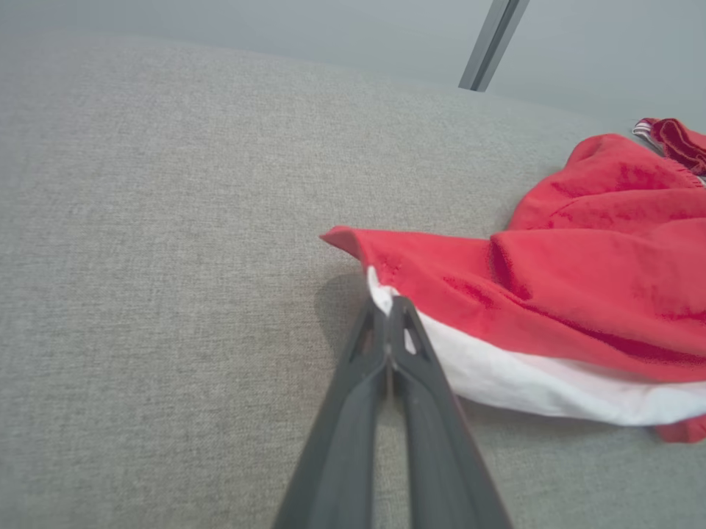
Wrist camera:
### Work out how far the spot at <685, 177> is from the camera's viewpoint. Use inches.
7.8 inches.

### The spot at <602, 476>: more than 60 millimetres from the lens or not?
Yes

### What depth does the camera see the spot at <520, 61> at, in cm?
About 65.9 centimetres.

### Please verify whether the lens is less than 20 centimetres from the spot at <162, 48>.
No

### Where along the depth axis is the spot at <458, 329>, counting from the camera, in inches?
Its depth is about 5.4 inches.

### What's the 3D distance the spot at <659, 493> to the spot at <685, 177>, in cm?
My estimate is 18.3 centimetres.

